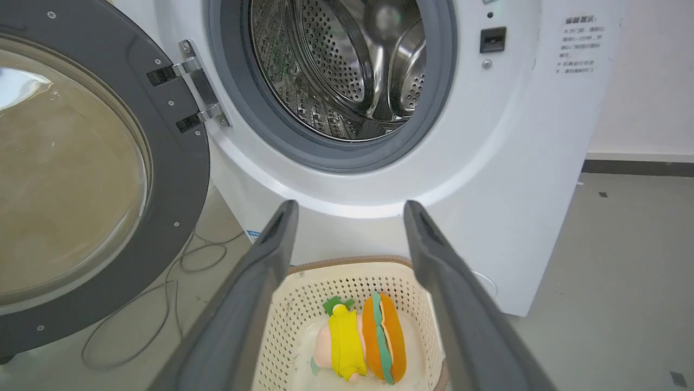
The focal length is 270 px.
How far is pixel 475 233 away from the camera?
1.265 feet

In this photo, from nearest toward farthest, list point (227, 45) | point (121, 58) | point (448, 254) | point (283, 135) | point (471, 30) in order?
point (448, 254), point (471, 30), point (121, 58), point (227, 45), point (283, 135)

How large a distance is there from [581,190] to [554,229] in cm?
52.9

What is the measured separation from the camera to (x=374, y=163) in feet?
1.309

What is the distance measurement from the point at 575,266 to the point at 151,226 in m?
0.802

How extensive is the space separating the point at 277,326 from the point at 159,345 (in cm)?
37.5

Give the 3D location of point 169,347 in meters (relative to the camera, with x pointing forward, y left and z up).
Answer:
(0.608, 0.412, -0.361)

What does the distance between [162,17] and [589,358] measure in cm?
85.0

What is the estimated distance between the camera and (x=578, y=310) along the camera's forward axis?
0.479 meters

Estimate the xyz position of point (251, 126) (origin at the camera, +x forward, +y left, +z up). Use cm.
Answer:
(45.0, 15.8, 11.3)

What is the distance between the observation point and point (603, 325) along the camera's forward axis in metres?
0.448

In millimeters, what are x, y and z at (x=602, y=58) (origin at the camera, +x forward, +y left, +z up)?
(214, -219, 114)

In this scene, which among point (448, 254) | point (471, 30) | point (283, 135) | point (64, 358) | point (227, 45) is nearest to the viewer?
point (448, 254)

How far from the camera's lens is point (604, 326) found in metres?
0.446

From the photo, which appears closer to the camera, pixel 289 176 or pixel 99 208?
pixel 99 208

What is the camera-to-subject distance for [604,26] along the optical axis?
7.93 inches

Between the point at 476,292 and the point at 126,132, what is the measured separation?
1.457 feet

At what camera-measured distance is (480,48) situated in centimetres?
26.0

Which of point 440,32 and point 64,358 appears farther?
point 64,358

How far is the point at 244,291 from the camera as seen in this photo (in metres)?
0.070

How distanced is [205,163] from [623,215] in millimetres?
929

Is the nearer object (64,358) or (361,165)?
(361,165)

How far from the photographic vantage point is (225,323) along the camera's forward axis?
6.2 cm
